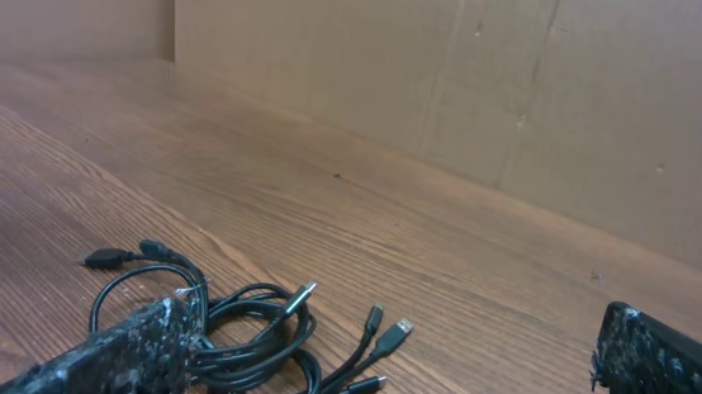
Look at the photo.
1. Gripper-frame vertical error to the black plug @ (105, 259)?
Move the gripper 143mm down.
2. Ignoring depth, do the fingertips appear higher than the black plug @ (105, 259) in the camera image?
No.
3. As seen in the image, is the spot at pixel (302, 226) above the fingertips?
Yes.
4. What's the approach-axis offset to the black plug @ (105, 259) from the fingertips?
212mm forward.
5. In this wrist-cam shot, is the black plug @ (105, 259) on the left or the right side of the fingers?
For the black plug @ (105, 259), it's left.
